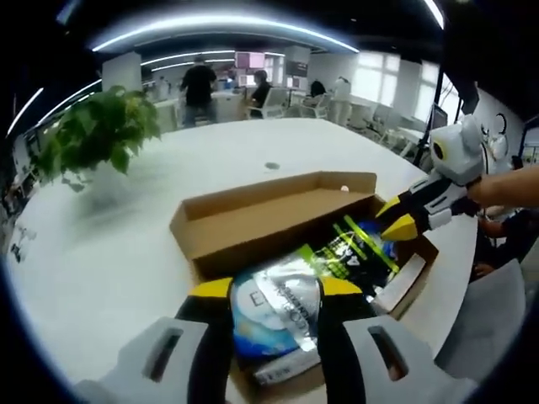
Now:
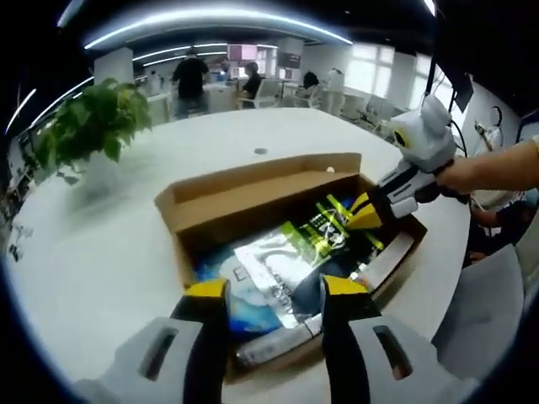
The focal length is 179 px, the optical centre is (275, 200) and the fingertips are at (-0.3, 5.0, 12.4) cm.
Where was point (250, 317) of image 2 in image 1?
[267, 340]
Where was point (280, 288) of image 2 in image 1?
[298, 312]
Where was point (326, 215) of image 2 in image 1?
[344, 237]
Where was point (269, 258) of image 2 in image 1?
[287, 283]
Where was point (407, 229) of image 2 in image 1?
[419, 251]
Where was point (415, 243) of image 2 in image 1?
[427, 265]
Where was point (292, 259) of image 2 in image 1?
[310, 283]
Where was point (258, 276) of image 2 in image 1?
[276, 301]
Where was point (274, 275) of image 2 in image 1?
[292, 299]
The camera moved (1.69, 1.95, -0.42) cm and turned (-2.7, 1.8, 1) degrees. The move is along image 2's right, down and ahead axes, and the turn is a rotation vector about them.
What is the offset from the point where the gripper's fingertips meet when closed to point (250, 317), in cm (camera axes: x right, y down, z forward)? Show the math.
In image 1: (267, 340)
Lens distortion: too large to triangulate
Depth by eye ~ 15.9 cm
Right of the camera ~ -2.7 cm
Down from the camera ~ 12.5 cm
From the fingertips = (right, down, depth) - fingertips = (-2.7, 12.5, 15.9) - (-0.3, 5.0, 12.4) = (-2.4, 7.5, 3.5) cm
Between the fingers? no
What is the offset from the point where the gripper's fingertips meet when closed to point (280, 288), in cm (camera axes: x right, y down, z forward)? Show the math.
In image 1: (298, 312)
Lens distortion: too large to triangulate
Depth by eye ~ 18.3 cm
Right of the camera ~ 0.6 cm
Down from the camera ~ 9.8 cm
From the fingertips = (right, down, depth) - fingertips = (0.6, 9.8, 18.3) - (-0.3, 5.0, 12.4) = (0.9, 4.8, 5.9) cm
Between the fingers? no
